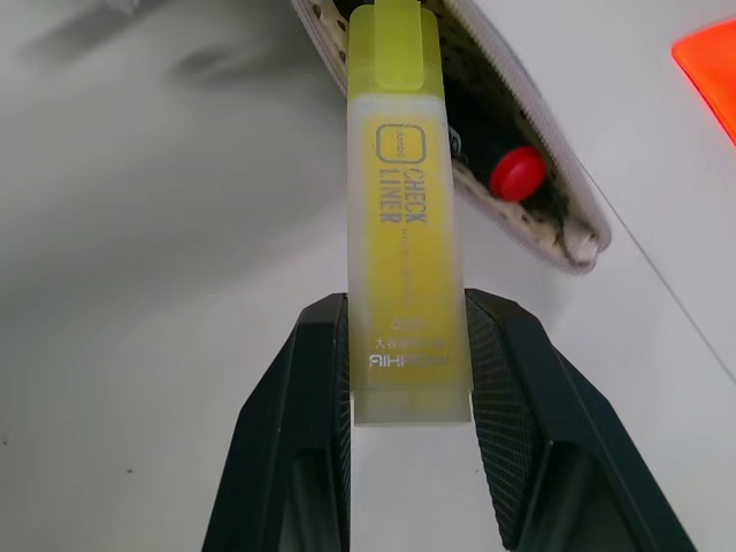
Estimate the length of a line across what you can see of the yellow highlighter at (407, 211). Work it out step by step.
True size ≈ 2.3 cm
Edge pixels: (348, 213), (453, 211)
Size in pixels = sqrt((453 - 348)^2 + (213 - 211)^2) = 105 px
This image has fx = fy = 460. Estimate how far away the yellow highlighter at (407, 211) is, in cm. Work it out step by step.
Depth = focal length * true size / size in pixels = 460 * 2.3 / 105 = 10.1 cm
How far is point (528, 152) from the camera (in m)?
0.137
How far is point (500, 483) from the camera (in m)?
0.072
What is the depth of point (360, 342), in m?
0.086
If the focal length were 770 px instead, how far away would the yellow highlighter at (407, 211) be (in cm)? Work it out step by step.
Depth = focal length * true size / size in pixels = 770 * 2.3 / 105 = 16.9 cm
